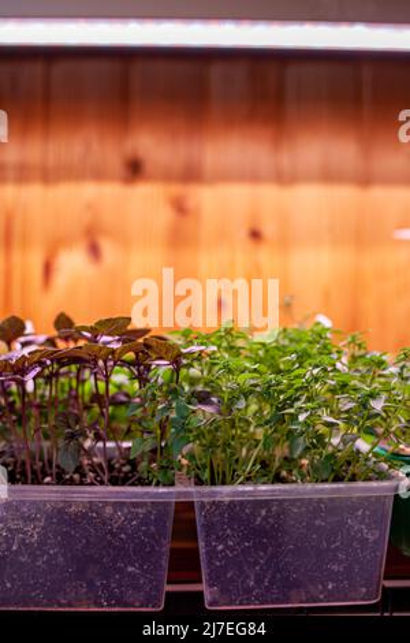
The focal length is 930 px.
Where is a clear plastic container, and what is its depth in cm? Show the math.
Position in the image: (293, 543)
Opposite edges: (200, 552), (386, 535)
Size in the image = sqrt((386 - 200)**2 + (552 - 535)**2) = 187 px
True size ~ 11.0 cm
Depth = focal length * true size / size in the image = 930 * 11.0 / 187 = 54.7 cm
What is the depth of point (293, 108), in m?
0.80
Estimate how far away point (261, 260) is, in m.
0.81
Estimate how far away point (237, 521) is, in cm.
54.6
